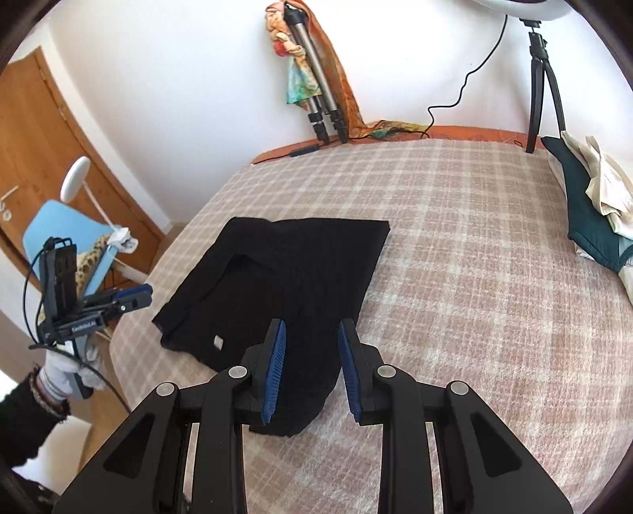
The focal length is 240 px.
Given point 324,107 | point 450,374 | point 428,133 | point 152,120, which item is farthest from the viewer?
point 152,120

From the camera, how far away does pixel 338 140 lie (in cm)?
45.0

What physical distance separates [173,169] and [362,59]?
0.97 metres

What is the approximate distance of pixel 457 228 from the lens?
20.9cm

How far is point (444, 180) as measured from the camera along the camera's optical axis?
25.8 centimetres

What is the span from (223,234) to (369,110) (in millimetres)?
364

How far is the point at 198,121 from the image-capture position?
625mm

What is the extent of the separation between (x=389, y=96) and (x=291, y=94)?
184 mm

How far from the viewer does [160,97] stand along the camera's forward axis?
57.9cm

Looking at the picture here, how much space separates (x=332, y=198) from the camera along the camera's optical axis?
0.32m

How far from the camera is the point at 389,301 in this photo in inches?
7.67

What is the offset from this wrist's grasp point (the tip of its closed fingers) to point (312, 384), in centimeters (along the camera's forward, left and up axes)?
(3.6, 0.1, -5.5)

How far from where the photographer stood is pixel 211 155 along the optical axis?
0.75 meters

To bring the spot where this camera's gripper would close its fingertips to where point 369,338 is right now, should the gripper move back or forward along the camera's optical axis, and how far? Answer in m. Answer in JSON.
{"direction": "forward", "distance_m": 0.053}

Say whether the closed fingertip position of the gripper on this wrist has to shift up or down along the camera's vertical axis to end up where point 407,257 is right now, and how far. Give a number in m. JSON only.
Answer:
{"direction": "up", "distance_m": 0.041}

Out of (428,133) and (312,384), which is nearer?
(312,384)

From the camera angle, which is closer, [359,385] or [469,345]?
[359,385]

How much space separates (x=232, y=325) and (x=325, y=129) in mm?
407

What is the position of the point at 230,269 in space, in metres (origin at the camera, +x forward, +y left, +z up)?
(0.300, 0.105, -0.010)

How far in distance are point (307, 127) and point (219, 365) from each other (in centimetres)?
52.2

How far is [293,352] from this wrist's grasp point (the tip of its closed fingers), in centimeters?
7.3

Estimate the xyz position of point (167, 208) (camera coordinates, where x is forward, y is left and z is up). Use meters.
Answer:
(1.396, 0.976, 0.362)

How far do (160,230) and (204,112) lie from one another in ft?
3.83

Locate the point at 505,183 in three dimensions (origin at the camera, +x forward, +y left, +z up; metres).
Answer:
(0.213, -0.234, 0.095)

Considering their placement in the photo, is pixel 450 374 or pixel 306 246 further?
pixel 306 246

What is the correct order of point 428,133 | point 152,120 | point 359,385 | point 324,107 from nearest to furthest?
point 359,385, point 428,133, point 324,107, point 152,120

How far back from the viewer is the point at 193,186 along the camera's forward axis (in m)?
1.00
